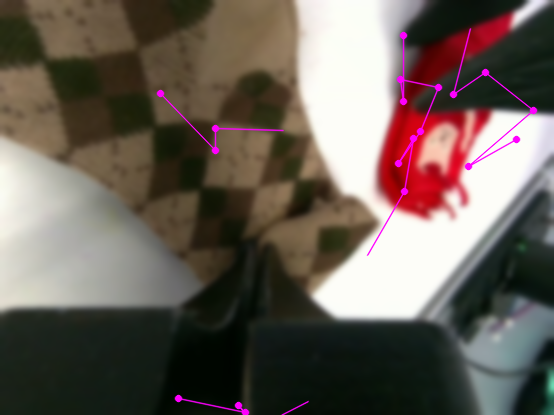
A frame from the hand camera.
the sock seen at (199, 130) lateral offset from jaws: Left: 2.1cm.
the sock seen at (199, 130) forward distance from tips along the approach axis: 1.4cm.
